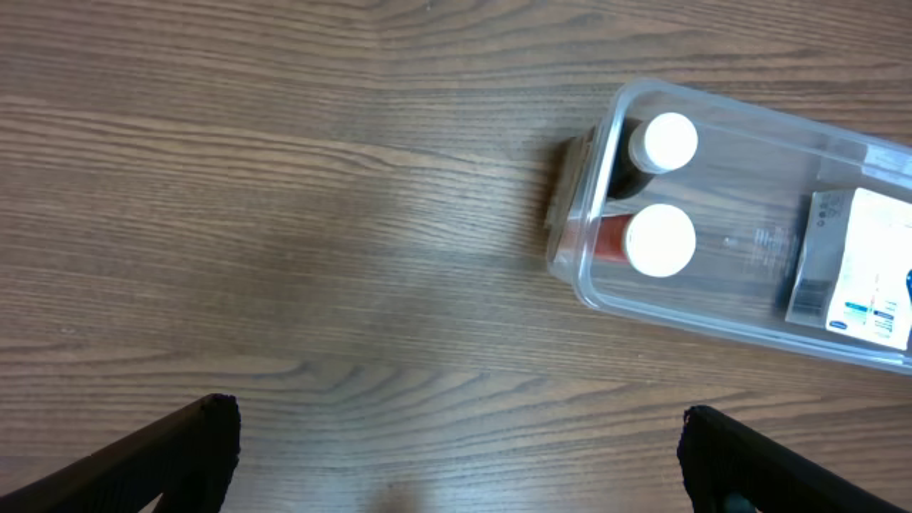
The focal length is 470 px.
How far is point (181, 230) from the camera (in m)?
0.322
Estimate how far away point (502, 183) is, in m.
0.348
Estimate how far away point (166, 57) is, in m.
0.314
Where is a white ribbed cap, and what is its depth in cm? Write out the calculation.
Position in the image: (663, 140)
Edge pixels: (633, 159), (695, 128)
Span in the image = sqrt((695 - 633)^2 + (159 - 128)^2) = 69 px
Real span ≈ 3.4 cm
Depth = focal length * real span / span in the image = 470 * 3.4 / 69 = 23.2 cm
